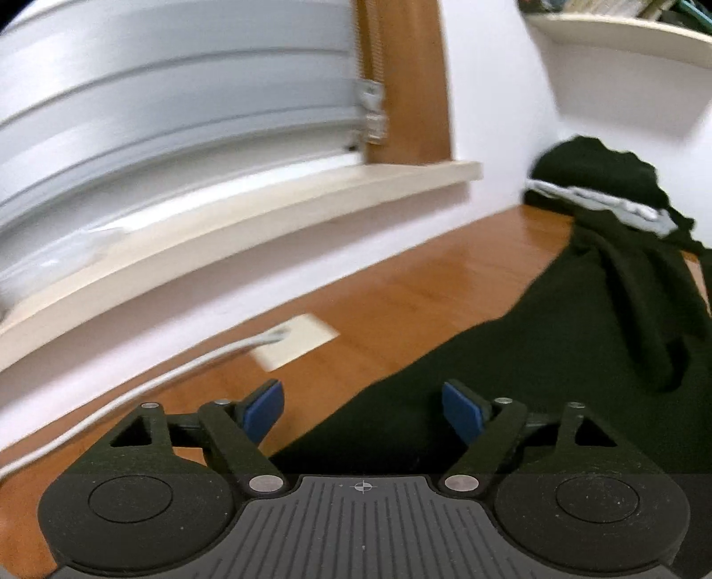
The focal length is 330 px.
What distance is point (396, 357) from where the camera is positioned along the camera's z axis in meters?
0.265

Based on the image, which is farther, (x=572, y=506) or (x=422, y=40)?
(x=422, y=40)

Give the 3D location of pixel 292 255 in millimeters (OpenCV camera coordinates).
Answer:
(-76, -51, 347)

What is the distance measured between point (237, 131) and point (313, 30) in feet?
0.583

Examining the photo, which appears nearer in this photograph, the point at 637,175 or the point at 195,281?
the point at 195,281

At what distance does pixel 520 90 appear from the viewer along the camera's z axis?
552mm

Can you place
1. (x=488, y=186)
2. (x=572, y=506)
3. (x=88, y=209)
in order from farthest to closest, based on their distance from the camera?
(x=488, y=186)
(x=88, y=209)
(x=572, y=506)

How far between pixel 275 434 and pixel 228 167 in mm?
299

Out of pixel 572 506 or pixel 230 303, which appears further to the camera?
pixel 230 303

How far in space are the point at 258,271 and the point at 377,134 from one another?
257mm

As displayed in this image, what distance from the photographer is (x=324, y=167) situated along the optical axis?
1.425ft

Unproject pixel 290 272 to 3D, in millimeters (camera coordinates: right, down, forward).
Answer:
(-79, -34, 350)

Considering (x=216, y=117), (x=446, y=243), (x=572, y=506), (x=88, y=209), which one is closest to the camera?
(x=572, y=506)

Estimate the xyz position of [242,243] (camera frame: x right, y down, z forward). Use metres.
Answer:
(-0.101, -0.050, 0.261)

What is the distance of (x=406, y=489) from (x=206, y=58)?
405 mm

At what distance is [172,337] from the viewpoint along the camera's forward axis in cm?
27.9

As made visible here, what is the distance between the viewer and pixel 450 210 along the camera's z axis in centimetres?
50.0

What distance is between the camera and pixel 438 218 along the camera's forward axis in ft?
1.596

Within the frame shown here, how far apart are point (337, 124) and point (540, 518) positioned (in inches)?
17.91

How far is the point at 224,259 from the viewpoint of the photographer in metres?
0.296

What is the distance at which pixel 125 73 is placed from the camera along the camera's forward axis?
8.17 inches

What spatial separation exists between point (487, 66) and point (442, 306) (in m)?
0.471

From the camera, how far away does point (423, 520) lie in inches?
1.95
